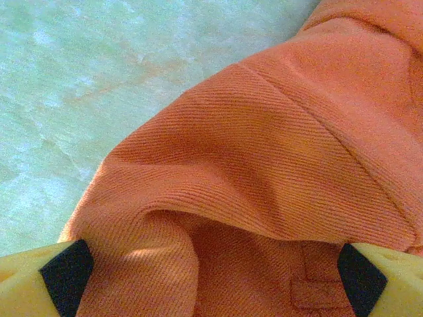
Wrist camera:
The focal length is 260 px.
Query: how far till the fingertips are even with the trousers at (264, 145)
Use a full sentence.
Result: Ignoring sideways offset, the trousers at (264, 145) is ahead of the fingertips along the gripper's axis by 2.1 centimetres.
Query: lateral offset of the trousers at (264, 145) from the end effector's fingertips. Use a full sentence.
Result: The lateral offset of the trousers at (264, 145) from the gripper fingertips is 1.9 centimetres to the right.
